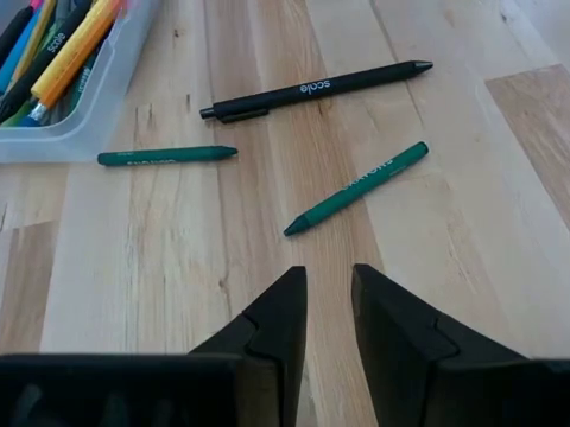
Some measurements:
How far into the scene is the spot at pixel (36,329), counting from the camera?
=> Roughly 19.6cm from the viewpoint.
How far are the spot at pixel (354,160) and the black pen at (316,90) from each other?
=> Roughly 5.4cm in a straight line.
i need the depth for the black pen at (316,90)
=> 23.5cm or so.
